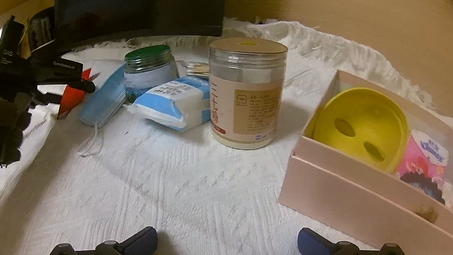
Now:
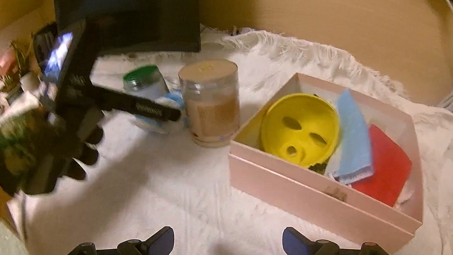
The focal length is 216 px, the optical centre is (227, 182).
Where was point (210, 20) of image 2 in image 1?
[228, 10]
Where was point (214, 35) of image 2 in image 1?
[236, 22]
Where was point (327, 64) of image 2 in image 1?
[362, 66]
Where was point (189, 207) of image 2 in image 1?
[222, 233]
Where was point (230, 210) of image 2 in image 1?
[283, 239]
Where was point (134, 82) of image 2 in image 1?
[137, 62]
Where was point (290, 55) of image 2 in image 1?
[323, 52]
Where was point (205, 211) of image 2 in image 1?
[247, 240]
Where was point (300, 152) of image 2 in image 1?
hidden
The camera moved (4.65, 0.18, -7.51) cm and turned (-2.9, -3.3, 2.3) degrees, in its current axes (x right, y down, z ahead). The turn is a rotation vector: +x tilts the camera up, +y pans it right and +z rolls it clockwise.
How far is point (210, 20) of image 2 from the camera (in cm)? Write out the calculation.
Same point in image 1: (228, 10)
Lens distortion: too large to triangulate
Depth: about 41.1 cm
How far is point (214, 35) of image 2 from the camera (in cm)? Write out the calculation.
Same point in image 1: (236, 22)
Lens distortion: too large to triangulate
Depth: about 36.8 cm
